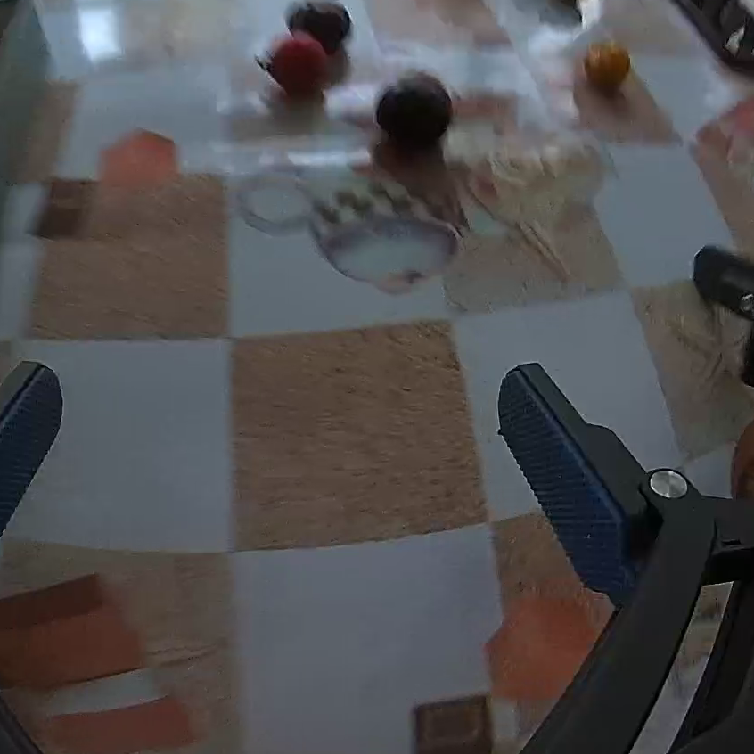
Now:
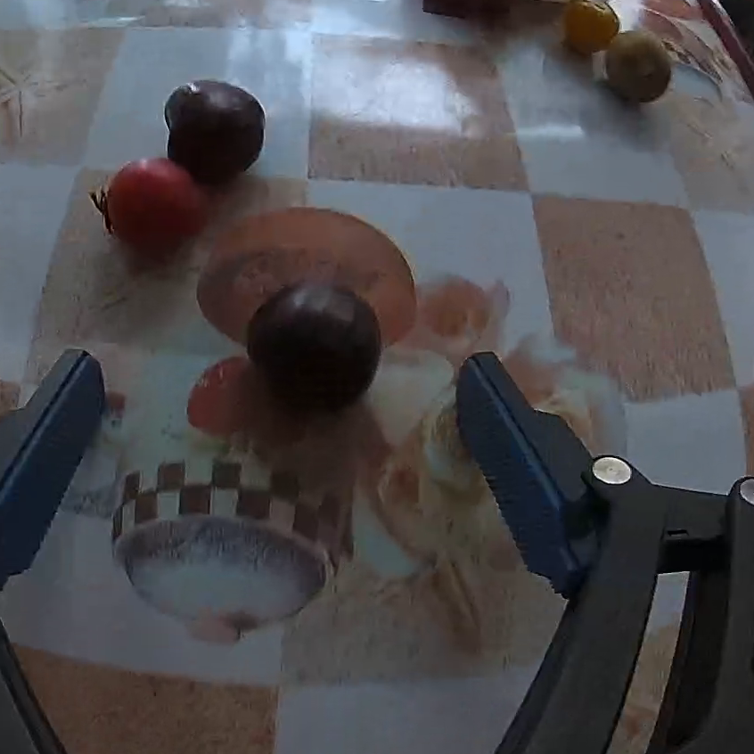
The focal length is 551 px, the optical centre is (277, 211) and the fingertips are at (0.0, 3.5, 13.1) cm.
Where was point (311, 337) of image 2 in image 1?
[414, 98]
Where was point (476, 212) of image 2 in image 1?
[486, 62]
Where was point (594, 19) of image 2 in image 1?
out of view
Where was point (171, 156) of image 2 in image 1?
[303, 34]
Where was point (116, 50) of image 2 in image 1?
[230, 3]
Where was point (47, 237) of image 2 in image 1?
[221, 97]
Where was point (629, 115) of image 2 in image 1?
[572, 9]
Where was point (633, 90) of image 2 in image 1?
out of view
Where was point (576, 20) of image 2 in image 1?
out of view
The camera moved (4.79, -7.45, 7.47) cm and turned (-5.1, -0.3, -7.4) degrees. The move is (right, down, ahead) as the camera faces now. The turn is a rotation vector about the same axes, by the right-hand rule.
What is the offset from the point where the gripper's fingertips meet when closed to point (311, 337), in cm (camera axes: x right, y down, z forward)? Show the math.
Match in image 1: (414, 98)
Lens distortion: small
Corrected for the turn = (414, 98) rotated by (5.1, 0.3, 7.4) degrees = (437, 65)
Shift in y = 65 - 337 = -272 px
Pixels from centre = 65 - 211 = -146 px
Depth = (focal length × move down - pixels from centre × move ahead) / shift = (551 × (-7.45) - (-146) × 7.47) / (-272) = (-4104.95 - (-1090.62)) / (-272) = -3014.33 / (-272) = 11.1 cm
Right of the camera = (x - centre x) × depth / focal length = (311 - 277) × 11.1 / 551 = 0.7 cm
Down from the camera = (y - centre y) × depth / focal length = (337 - 211) × 11.1 / 551 = 2.5 cm
Offset = (right, down, depth) - fingertips = (0.7, 2.5, 11.1) - (0.0, 3.5, 13.1) = (0.7, -1.0, -2.0) cm
Between the fingers? maybe
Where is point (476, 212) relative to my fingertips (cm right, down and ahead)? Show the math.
Match in image 1: (486, 62)
Lens distortion: too large to triangulate
Depth ≈ 14.6 cm
Right of the camera ≈ 5.5 cm
Down from the camera ≈ 0.0 cm
Offset = (right, down, depth) - fingertips = (5.5, 0.0, 14.6) - (0.0, 3.5, 13.1) = (5.5, -3.5, 1.5) cm
Between the fingers? no
